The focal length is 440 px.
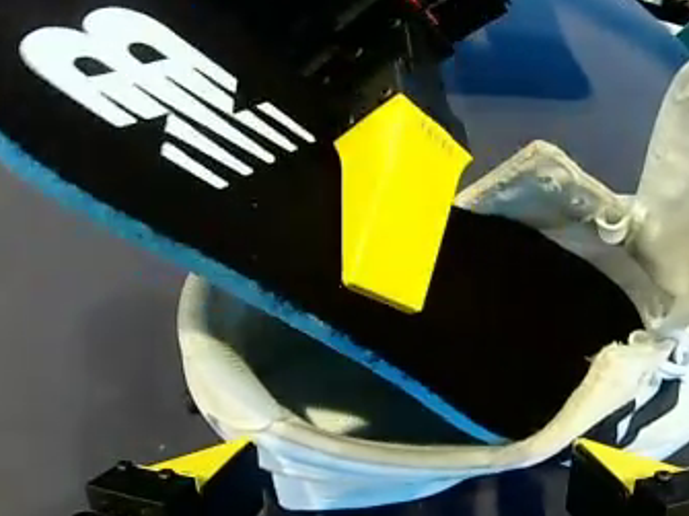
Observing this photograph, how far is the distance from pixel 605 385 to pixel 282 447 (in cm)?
8.7

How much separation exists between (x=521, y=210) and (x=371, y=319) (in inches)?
2.78

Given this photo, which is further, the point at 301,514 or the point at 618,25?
the point at 618,25

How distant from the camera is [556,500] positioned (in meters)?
0.160

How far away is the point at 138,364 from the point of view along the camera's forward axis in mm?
223

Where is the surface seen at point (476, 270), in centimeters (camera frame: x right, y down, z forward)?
(3.4, 0.3, 10.8)

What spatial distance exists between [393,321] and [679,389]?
0.431ft

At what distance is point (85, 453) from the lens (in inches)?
7.66

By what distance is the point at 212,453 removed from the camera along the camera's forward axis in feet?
0.310

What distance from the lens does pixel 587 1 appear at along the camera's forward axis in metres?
0.477

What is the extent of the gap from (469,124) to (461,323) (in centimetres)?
25.3

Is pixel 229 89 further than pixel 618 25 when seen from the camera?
No

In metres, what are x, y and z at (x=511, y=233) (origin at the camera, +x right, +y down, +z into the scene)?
(0.050, -0.008, 0.125)

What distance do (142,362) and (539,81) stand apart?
1.258 feet

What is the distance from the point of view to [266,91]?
8.7 cm

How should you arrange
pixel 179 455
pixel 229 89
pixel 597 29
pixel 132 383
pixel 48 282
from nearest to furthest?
pixel 229 89 < pixel 179 455 < pixel 132 383 < pixel 48 282 < pixel 597 29

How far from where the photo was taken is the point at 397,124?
8.5 centimetres

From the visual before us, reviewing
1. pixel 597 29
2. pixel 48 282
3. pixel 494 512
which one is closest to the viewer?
pixel 494 512

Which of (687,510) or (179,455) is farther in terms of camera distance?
(179,455)

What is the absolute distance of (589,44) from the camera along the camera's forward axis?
0.392m

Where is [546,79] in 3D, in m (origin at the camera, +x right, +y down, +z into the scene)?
(0.180, -0.170, 0.348)

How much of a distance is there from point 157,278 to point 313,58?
17.7cm

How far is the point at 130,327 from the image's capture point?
0.778 feet
